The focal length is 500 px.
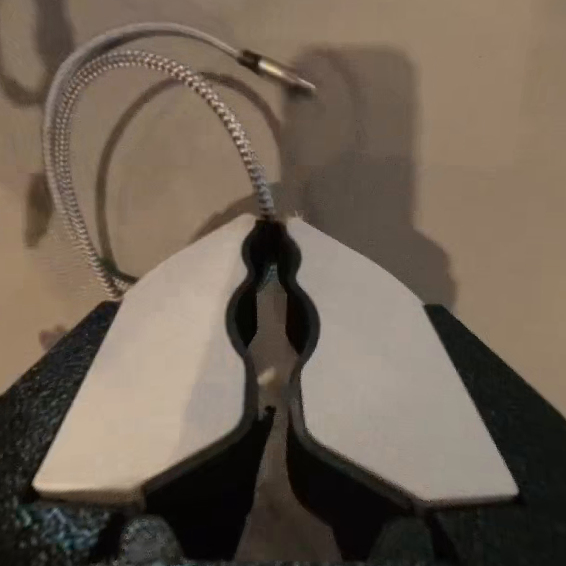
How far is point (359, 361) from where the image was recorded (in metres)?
0.085

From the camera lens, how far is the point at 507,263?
181 millimetres

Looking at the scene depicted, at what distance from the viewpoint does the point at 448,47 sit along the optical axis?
0.608ft

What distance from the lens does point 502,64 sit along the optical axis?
0.184 meters

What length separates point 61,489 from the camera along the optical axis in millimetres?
65

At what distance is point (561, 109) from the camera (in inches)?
7.21

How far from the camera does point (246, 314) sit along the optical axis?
0.108 metres

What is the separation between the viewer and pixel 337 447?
0.235 ft

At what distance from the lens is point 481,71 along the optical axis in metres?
0.185
